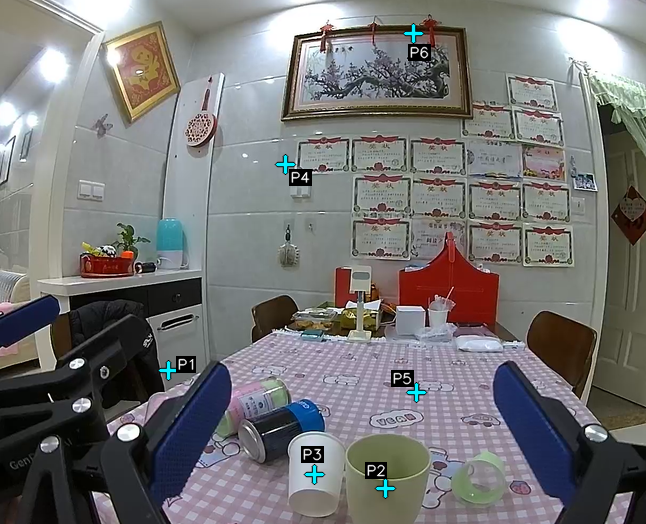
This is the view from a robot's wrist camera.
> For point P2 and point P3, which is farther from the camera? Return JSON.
{"estimate": "point P3"}
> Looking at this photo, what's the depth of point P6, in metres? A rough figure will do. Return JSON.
{"estimate_m": 1.4}
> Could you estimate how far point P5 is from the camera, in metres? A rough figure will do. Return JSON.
{"estimate_m": 0.6}
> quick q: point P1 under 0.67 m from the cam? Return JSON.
{"estimate": false}
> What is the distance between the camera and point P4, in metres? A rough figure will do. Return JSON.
{"estimate_m": 1.7}
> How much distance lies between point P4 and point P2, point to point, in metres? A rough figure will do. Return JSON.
{"estimate_m": 1.6}
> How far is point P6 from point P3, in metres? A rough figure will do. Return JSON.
{"estimate_m": 1.9}
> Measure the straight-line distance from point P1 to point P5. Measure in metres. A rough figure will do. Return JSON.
{"estimate_m": 1.3}
